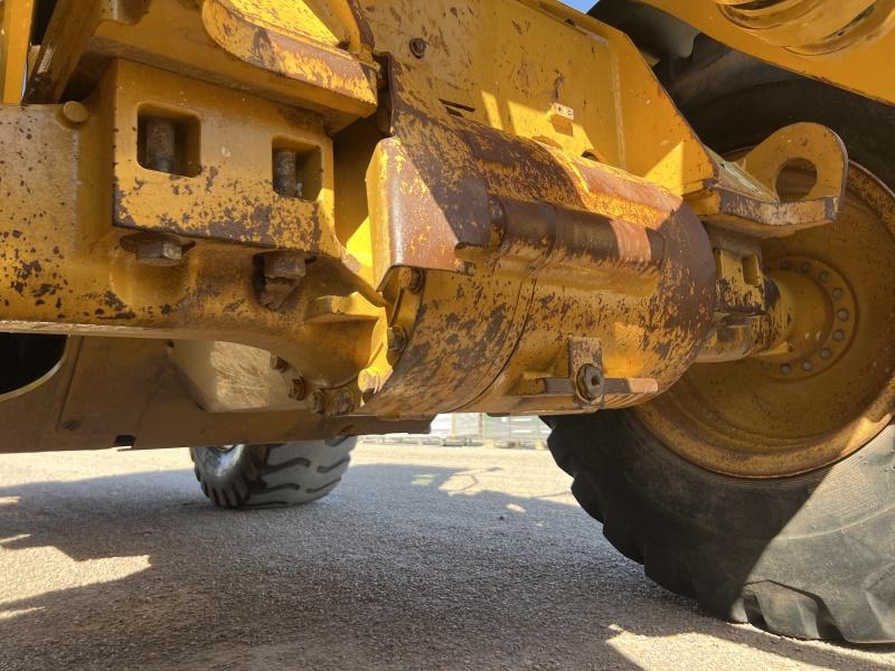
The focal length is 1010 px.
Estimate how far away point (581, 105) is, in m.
2.063
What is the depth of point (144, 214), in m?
1.329
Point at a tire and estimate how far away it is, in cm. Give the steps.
Pixel: (272, 473)
Edge pixels: (196, 478), (350, 460)
Size in the image = √((350 - 196)² + (478 - 460)²) = 155 px
Real size ≈ 65.0 cm
Depth = focal length × real size / size in the image = 1010 × 65.0 / 155 = 423.5 cm
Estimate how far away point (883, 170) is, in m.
2.253
